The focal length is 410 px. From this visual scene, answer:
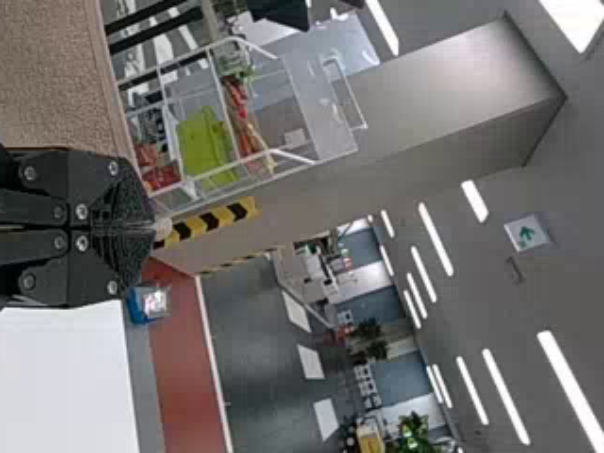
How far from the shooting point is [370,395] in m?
13.69

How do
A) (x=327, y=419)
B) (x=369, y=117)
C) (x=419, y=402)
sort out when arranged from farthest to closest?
1. (x=419, y=402)
2. (x=327, y=419)
3. (x=369, y=117)

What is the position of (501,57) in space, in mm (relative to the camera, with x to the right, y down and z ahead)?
(1210, -1031, 2509)

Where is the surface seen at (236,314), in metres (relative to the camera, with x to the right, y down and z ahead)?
(-0.670, 0.896, 4.175)

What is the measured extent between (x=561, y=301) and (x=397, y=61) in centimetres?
223.0

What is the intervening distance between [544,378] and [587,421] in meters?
0.71

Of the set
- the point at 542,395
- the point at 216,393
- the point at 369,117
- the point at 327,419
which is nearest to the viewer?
the point at 369,117

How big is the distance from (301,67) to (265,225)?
1.06 m

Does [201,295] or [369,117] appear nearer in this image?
[369,117]

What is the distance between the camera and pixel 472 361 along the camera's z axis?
700.2cm

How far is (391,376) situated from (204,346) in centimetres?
1198.0

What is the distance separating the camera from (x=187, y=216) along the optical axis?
2.53 metres

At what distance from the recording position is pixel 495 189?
374.4 cm

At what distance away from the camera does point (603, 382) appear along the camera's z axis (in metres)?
3.02

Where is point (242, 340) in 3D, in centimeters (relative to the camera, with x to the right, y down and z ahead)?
(-59.8, 113.8, 407.2)

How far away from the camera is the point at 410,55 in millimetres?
2664

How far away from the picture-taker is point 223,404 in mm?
3083

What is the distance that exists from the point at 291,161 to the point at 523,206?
2.02 metres

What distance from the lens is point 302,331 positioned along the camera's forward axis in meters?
7.87

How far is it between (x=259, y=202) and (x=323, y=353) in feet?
24.87

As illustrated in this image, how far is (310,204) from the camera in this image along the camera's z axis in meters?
2.71

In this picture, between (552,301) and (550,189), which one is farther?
(552,301)

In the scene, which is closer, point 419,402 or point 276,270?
point 276,270
